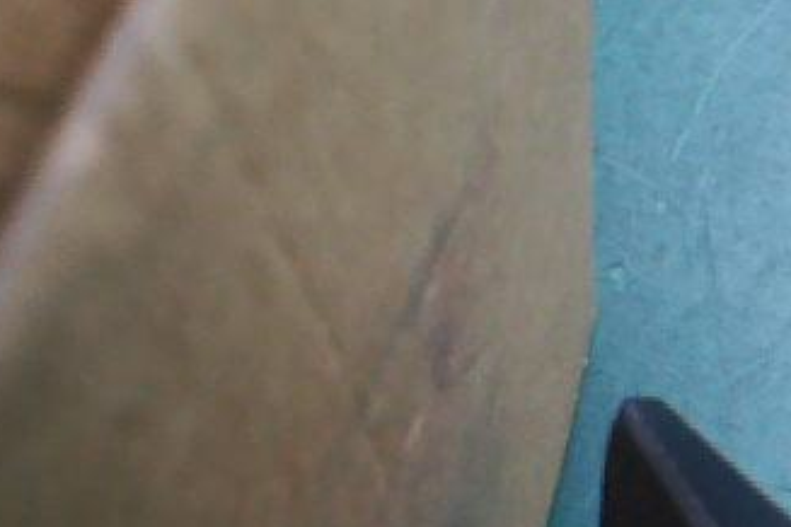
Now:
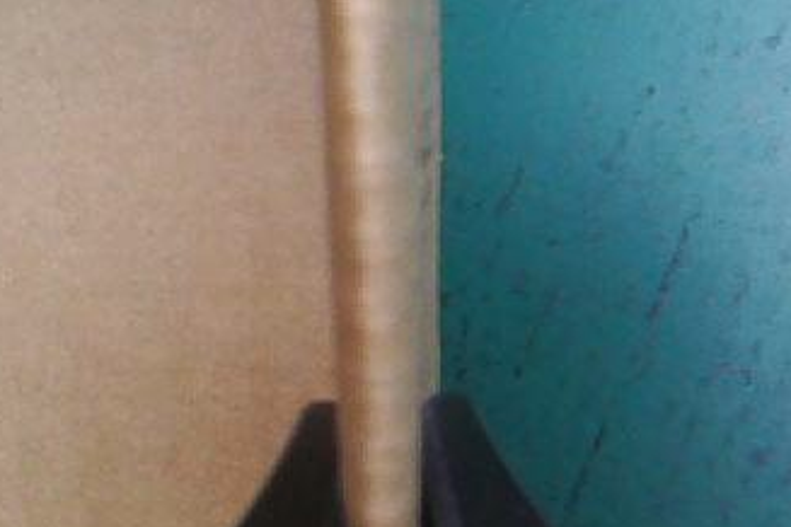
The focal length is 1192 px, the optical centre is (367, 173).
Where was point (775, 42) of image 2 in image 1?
out of view
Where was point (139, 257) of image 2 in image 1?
out of view
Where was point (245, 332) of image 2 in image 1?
out of view
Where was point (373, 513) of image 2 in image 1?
moved
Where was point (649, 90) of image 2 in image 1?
out of view
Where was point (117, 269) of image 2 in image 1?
out of view
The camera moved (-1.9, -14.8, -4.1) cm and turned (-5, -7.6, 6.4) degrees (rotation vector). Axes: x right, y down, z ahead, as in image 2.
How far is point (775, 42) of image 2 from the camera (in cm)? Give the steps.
Same point in image 1: out of view, so can't triangulate
Depth by eye ≈ 31.0 cm
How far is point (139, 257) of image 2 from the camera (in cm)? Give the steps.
Same point in image 1: out of view, so can't triangulate
Depth by eye ≈ 17.6 cm
